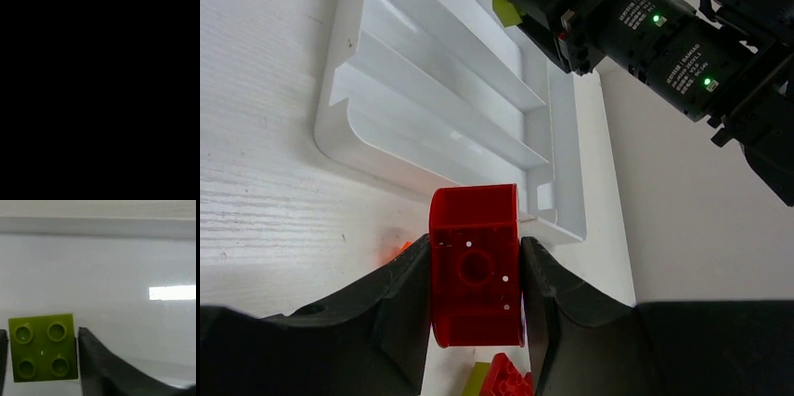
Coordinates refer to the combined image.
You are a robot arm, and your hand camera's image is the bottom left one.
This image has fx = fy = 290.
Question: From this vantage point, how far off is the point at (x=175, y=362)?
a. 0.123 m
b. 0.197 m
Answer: b. 0.197 m

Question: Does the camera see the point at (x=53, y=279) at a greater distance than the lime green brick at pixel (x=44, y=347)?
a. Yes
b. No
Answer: a. Yes

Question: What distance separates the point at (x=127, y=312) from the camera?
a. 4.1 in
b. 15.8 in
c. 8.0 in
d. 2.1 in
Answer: c. 8.0 in

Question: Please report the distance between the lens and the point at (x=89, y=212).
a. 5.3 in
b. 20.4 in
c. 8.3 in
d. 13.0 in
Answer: c. 8.3 in

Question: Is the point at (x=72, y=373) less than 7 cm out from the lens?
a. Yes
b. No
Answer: b. No

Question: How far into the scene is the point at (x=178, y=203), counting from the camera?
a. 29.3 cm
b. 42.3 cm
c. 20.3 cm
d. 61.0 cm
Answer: c. 20.3 cm

